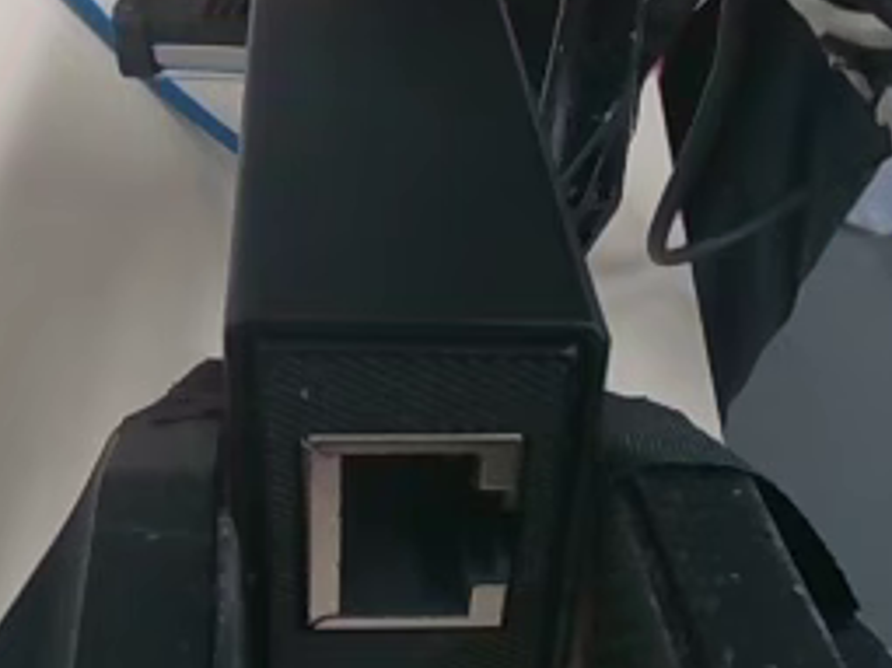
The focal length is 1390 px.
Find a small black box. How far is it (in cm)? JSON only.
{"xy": [418, 337], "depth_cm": 7.3}
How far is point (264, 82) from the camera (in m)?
0.102
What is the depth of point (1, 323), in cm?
28.5
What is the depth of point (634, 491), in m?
0.076
